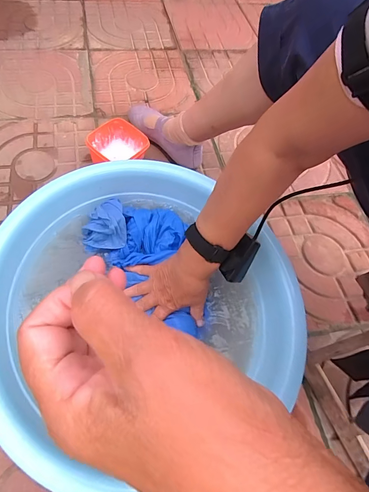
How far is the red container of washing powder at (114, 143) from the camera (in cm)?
69.6
